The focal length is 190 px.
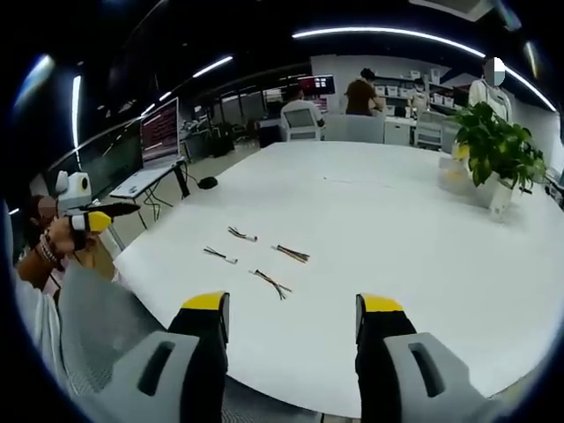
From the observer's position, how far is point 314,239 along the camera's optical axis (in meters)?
0.376

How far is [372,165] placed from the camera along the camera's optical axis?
2.237 ft

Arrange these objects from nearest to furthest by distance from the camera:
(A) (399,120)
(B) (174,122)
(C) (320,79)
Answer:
(B) (174,122)
(A) (399,120)
(C) (320,79)

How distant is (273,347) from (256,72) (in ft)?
19.177

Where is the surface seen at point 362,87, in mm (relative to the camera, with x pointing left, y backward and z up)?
(-976, -1882, 1663)

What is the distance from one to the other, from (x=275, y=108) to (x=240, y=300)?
17.141 ft

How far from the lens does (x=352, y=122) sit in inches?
47.09

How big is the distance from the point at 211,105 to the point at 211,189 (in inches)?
208.44

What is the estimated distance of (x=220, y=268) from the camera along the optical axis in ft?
1.109

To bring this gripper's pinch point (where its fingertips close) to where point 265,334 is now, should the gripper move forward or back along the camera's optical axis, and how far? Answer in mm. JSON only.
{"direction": "forward", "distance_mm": 94}

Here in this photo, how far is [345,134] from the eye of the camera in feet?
4.130

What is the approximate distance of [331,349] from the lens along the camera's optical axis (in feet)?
0.625

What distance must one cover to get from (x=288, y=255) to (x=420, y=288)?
0.251 meters

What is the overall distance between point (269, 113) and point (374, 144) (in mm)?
4450

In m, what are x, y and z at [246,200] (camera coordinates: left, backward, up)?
(0.128, -0.563, 0.043)

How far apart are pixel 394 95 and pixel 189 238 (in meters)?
5.743

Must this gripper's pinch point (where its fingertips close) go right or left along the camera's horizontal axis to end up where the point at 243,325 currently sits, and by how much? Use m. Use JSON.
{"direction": "left", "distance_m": 0.077}

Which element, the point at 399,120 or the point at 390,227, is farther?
the point at 399,120

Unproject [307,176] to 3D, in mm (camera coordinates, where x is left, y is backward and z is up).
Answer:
(-71, -650, 134)

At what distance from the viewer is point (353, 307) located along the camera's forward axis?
0.775 feet

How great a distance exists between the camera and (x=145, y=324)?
0.748ft

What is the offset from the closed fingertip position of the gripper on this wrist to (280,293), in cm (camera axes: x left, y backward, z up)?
(2.3, -15.2, -7.0)

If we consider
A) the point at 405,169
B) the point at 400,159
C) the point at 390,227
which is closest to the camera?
the point at 390,227

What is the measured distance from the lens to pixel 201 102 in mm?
4395

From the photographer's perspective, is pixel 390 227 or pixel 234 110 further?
pixel 234 110

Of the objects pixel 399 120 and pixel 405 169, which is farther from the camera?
pixel 399 120

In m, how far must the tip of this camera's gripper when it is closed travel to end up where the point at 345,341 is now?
0.146
